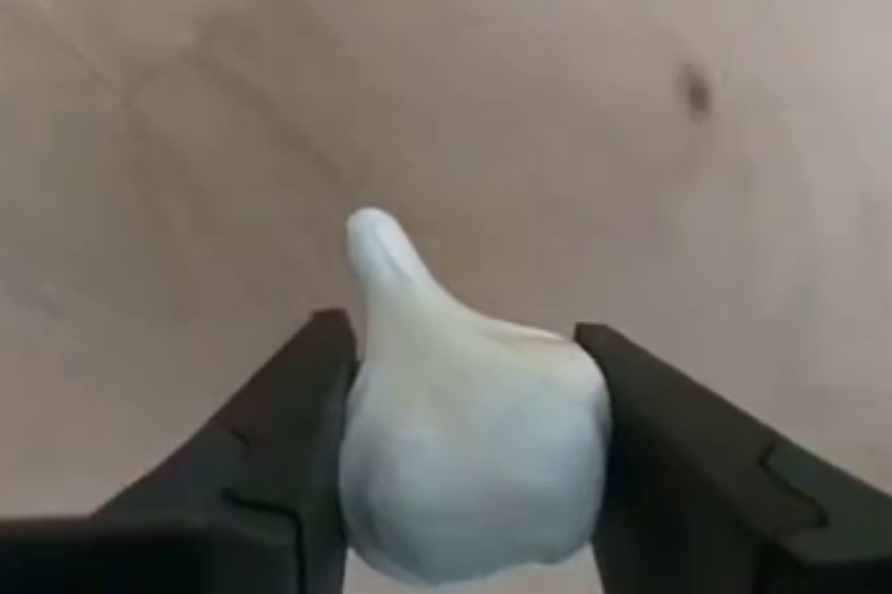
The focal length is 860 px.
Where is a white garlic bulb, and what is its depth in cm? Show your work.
Location: (477, 412)
Edges: (351, 396), (607, 404)
Apparent size = √((607 − 351)² + (404 − 396)²) = 256 px
Actual size ≈ 2.6 cm
Distance from the camera = focal length × actual size / apparent size = 860 × 2.6 / 256 = 8.7 cm
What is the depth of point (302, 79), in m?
0.109
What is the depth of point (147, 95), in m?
0.109
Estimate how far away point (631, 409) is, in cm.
8.2
